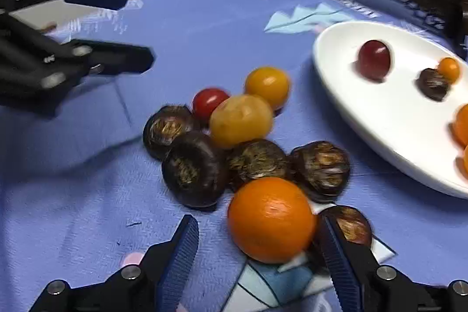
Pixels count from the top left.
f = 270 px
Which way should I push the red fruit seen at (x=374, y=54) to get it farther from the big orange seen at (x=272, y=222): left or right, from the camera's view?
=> Right.
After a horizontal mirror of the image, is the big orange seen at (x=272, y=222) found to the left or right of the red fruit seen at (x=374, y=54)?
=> Right.
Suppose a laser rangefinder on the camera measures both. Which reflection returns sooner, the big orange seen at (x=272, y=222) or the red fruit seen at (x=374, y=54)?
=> The big orange.
